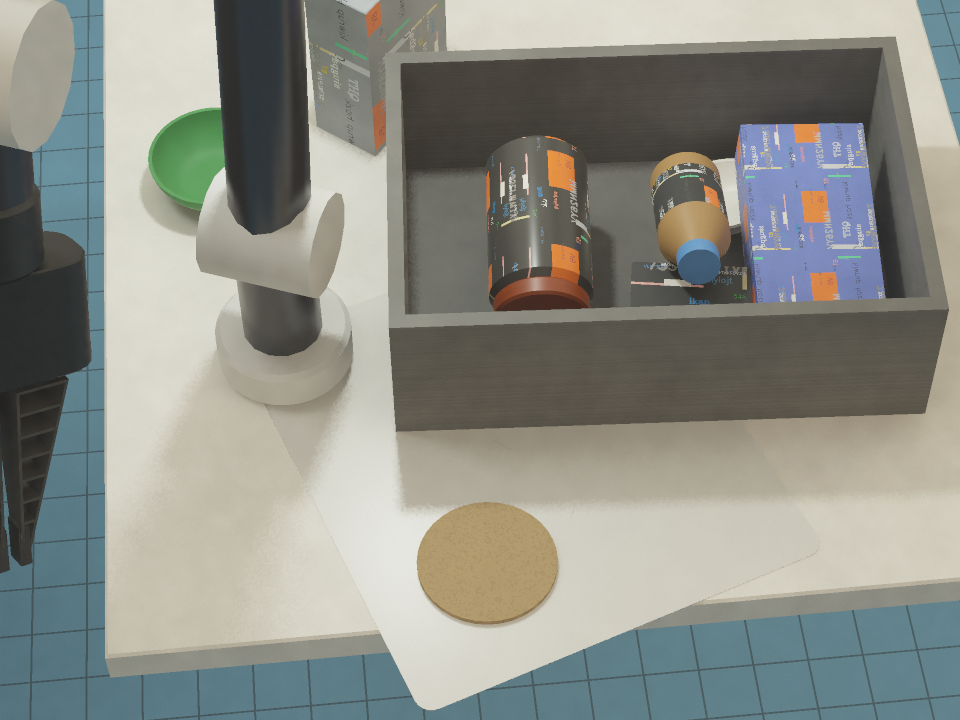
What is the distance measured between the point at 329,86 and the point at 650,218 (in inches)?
10.53

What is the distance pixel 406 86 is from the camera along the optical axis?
1.786 meters

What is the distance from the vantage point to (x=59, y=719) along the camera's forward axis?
2311mm

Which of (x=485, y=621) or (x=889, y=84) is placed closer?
(x=485, y=621)

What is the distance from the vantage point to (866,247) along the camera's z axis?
67.12 inches

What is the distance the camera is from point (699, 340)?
1637 millimetres

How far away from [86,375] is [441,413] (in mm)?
957

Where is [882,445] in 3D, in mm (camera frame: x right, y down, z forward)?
(286, 61, 1698)

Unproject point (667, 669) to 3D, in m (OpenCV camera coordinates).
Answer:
(0.183, 0.303, 2.337)

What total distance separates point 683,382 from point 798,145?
0.685 feet

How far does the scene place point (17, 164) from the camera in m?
1.177

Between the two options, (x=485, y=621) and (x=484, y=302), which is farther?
(x=484, y=302)

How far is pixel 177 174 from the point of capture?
73.01 inches

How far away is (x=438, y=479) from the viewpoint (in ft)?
5.526

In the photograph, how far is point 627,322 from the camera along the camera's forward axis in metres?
1.619

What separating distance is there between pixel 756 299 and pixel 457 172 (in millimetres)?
291
